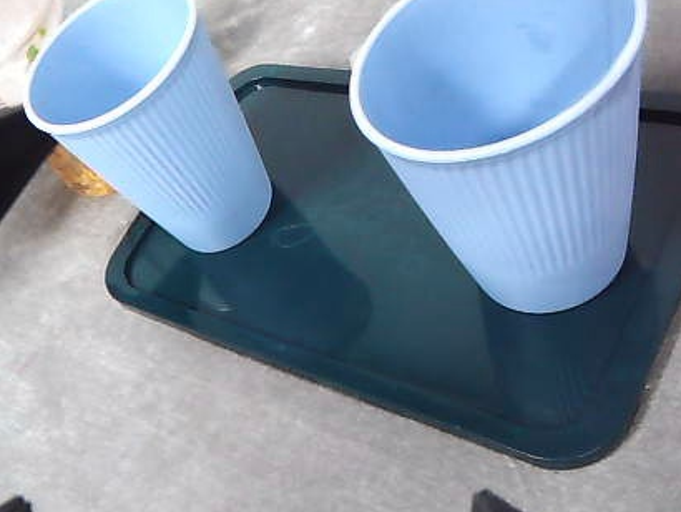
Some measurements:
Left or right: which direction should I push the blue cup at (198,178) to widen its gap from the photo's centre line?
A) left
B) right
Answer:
A) left
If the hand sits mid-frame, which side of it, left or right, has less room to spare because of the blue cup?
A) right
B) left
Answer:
B) left
